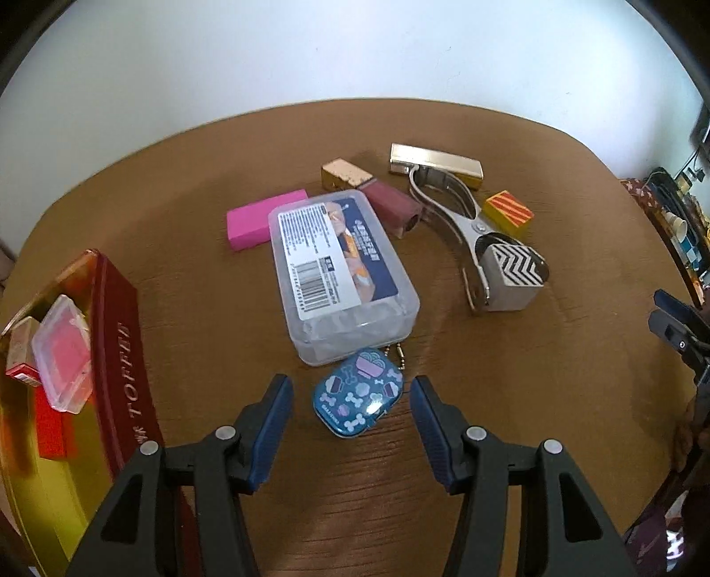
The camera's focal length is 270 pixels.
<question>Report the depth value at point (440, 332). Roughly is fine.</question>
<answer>15 cm</answer>
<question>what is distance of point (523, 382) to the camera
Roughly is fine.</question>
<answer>13 cm</answer>
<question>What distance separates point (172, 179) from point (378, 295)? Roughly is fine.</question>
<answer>27 cm</answer>
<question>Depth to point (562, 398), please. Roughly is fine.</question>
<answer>13 cm</answer>
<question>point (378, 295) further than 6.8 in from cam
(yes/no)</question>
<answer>no</answer>
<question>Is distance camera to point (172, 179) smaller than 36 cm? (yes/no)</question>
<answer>yes</answer>
